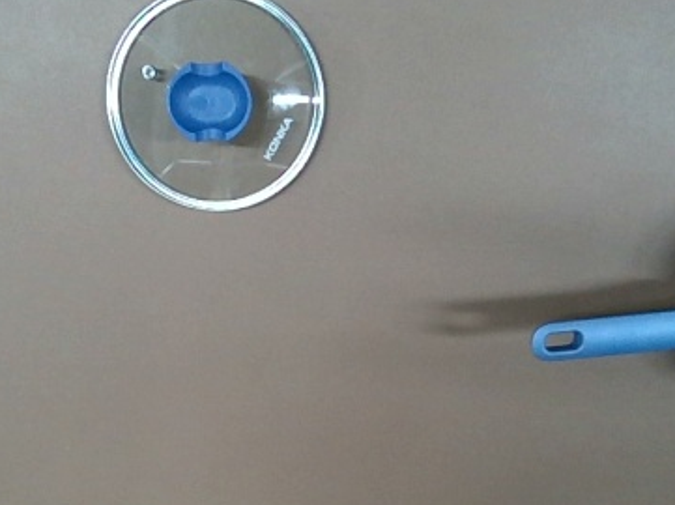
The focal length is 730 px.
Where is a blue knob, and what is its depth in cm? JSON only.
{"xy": [210, 103], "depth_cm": 52.9}
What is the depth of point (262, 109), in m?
0.576
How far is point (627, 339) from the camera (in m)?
0.523
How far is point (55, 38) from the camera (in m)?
0.566
